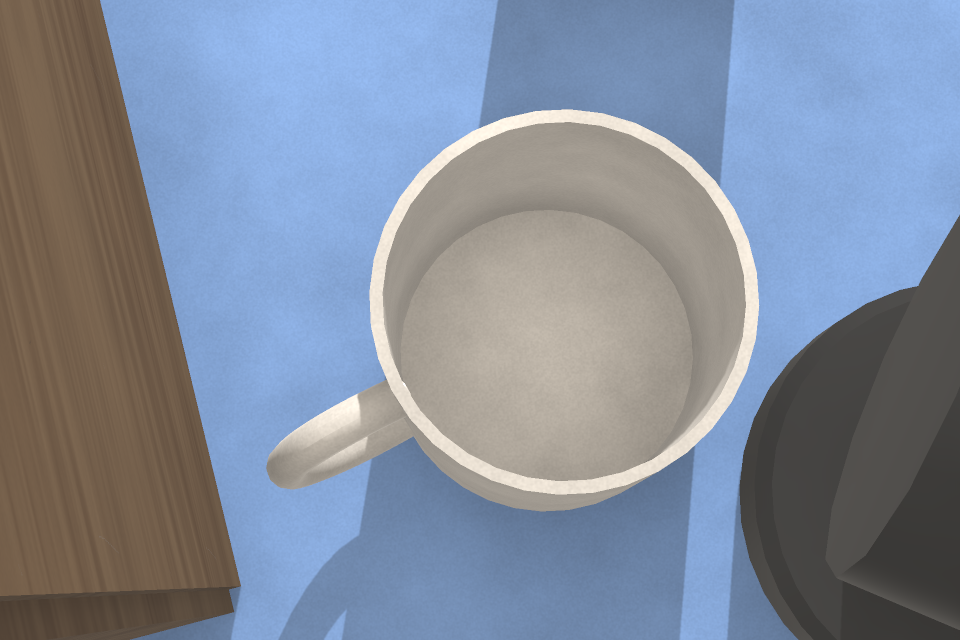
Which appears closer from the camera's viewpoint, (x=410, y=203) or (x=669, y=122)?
(x=410, y=203)

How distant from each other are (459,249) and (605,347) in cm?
5.0

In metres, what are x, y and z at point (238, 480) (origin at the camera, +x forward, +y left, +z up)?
(0.504, 0.068, -0.045)

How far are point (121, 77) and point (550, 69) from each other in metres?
0.12

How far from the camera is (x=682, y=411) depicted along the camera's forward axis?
1.637 ft

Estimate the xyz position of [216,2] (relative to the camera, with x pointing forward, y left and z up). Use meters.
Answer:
(0.524, 0.077, 0.093)

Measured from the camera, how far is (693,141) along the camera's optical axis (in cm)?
51.8

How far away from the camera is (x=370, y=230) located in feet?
1.69

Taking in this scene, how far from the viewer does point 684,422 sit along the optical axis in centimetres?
46.8

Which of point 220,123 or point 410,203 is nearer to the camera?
point 410,203

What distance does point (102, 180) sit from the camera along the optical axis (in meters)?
0.44

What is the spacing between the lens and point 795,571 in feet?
1.53

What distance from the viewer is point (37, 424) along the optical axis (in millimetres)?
296

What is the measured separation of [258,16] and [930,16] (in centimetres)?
19.6

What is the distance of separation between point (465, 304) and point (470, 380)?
2.2cm

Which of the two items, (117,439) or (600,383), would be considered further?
(600,383)

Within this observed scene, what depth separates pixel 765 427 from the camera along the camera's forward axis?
475mm
